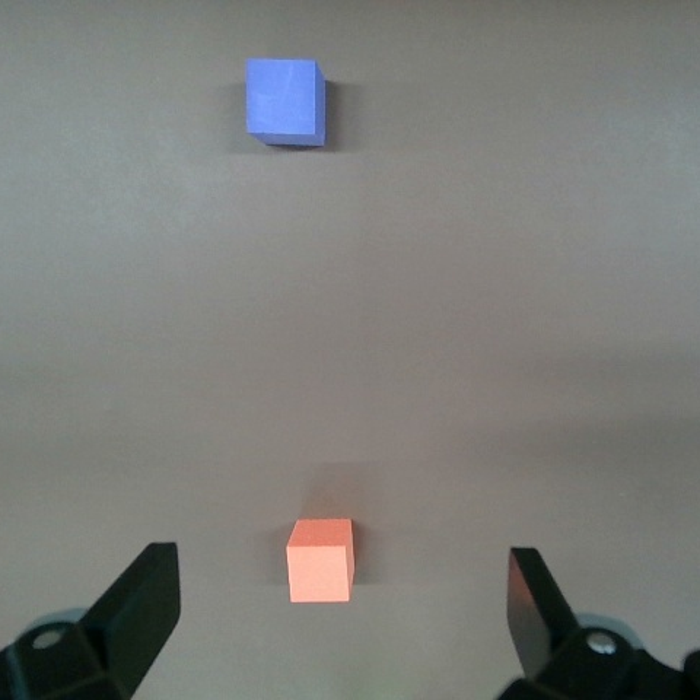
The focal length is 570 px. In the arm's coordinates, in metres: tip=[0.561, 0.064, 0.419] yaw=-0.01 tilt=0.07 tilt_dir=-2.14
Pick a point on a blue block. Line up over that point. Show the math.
Blue block: pixel (286, 108)
Spot straight below the gripper: (386, 338)
Error right in the picture ≈ -0.081 m
Error up in the picture ≈ 0.210 m
Picture right, in the arm's axes = (cos(yaw), sin(yaw)) = (cos(-0.01), sin(-0.01)) = (1.000, -0.010)
Picture up, in the arm's axes = (-sin(yaw), cos(yaw)) = (0.010, 1.000)
Move = error right × picture right + error up × picture up = -0.081 × (1.000, -0.010) + 0.210 × (0.010, 1.000) = (-0.079, 0.211) m
Goal = tip + move = (0.561, 0.064) + (-0.079, 0.211) = (0.482, 0.275) m
Length of the move = √((-0.079)² + 0.211²) = 0.225 m
Lined up already (within 0.02 m)? 0.225 ≥ 0.02, so no
